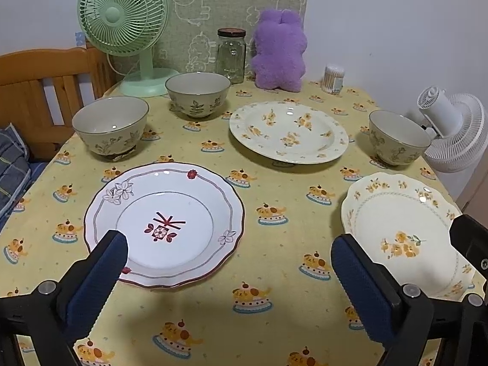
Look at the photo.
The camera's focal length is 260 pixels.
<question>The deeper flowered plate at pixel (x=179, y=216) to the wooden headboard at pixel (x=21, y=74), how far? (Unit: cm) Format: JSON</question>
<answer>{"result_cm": 85.8}</answer>
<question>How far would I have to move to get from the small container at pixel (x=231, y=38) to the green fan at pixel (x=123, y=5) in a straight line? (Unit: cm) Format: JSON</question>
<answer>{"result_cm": 27.6}</answer>
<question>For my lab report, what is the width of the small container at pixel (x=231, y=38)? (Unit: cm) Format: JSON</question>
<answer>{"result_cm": 6.9}</answer>
